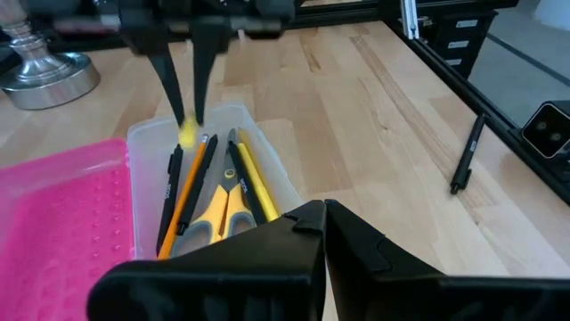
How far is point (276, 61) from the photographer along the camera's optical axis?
0.501 metres

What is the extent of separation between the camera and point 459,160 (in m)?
0.307

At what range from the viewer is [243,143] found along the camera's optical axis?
33.2 cm

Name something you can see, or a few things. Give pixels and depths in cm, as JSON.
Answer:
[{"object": "orange pencil", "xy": [182, 198], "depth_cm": 26.8}]

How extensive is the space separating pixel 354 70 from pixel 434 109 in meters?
0.143

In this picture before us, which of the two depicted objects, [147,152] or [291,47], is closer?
[147,152]

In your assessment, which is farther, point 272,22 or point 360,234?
point 272,22

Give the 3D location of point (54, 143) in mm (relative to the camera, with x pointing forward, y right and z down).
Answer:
(369, -301, -27)

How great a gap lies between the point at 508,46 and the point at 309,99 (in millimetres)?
2607

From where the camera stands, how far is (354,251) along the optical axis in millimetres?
67

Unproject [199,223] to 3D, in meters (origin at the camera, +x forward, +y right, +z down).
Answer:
(0.251, -0.077, 0.052)

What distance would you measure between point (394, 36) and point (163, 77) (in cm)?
48.6

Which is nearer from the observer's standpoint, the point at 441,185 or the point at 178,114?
the point at 178,114

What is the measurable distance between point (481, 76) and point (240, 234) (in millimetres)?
2353

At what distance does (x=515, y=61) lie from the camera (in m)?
2.037

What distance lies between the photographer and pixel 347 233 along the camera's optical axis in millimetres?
76

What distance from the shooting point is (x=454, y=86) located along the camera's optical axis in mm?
411

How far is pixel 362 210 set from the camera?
0.880 ft
